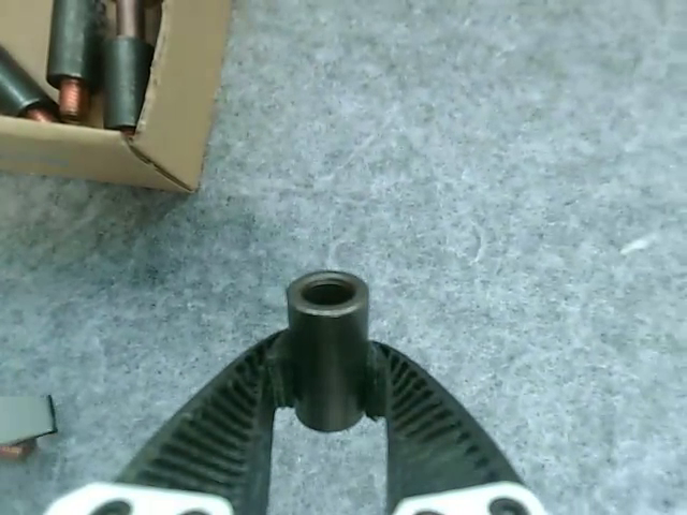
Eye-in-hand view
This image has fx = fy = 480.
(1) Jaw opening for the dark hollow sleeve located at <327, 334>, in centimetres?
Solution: 1.8 centimetres.
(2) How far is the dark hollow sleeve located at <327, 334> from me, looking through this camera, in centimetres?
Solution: 10.6 centimetres.
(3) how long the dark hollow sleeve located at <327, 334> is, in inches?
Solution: 1.6 inches.
